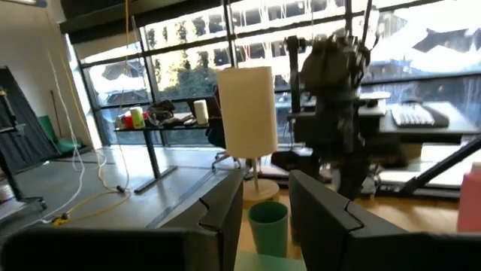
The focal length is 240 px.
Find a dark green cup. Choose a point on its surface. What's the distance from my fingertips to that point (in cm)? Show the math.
Where the fingertips would meet: pixel (265, 180), depth ≈ 11.0 cm
Dark green cup: pixel (267, 215), depth ≈ 53.7 cm
Ahead = object depth - fingertip depth = 53.7 - 11.0 = 42.7 cm
Right of the fingertips ≈ 4.5 cm
Down from the fingertips ≈ 15.2 cm
Total distance = sqrt(ahead^2 + right^2 + down^2) = sqrt(42.7^2 + 4.5^2 + 15.2^2) = 45.5 cm
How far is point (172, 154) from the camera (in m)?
4.05
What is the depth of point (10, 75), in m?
4.01
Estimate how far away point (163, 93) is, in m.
4.14
